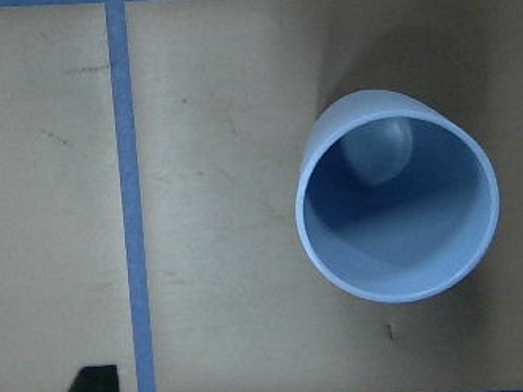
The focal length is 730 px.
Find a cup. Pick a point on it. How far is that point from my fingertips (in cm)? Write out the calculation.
Where the fingertips would meet: at (346, 371), depth ~ 16.0 cm
Cup: at (397, 188), depth ~ 38.3 cm
Forward = object depth - fingertip depth = 38.3 - 16.0 = 22.3 cm
Right of the fingertips ~ 4.3 cm
Down from the fingertips ~ -1.5 cm
Total distance = sqrt(forward**2 + right**2 + down**2) = sqrt(22.3**2 + 4.3**2 + (-1.5)**2) = 22.8 cm
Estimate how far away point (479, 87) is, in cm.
38.1
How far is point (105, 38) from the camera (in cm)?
37.4
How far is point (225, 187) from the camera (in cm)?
39.2
